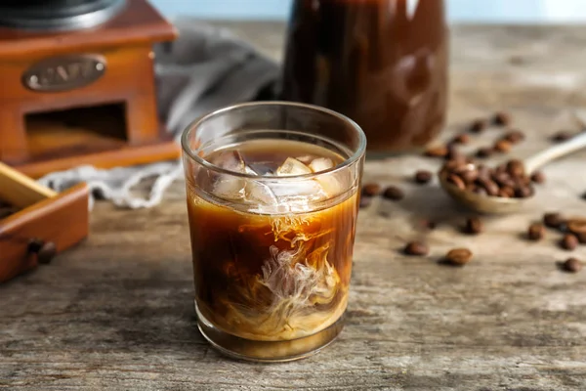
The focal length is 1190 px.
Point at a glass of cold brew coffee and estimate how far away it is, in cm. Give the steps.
Position in the image: (272, 225)
Edges: (268, 360), (275, 102)
Apparent size = sqrt((275 - 268)**2 + (360 - 102)**2) = 258 px
Real size ~ 11.1 cm
Depth = focal length * real size / apparent size = 1190 * 11.1 / 258 = 51.2 cm
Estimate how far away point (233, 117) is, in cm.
54.7
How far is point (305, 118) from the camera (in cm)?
55.0
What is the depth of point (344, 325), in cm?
54.8
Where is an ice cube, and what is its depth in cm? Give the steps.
Position in the image: (327, 178)
Edges: (317, 157), (336, 195)
Apparent size = sqrt((336 - 317)**2 + (195 - 157)**2) = 42 px
Real size ~ 1.7 cm
Depth = focal length * real size / apparent size = 1190 * 1.7 / 42 = 48.2 cm
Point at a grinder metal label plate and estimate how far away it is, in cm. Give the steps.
Position in the image: (64, 72)
Edges: (22, 80), (104, 65)
Apparent size = sqrt((104 - 22)**2 + (80 - 65)**2) = 83 px
Real size ~ 4.4 cm
Depth = focal length * real size / apparent size = 1190 * 4.4 / 83 = 63.1 cm
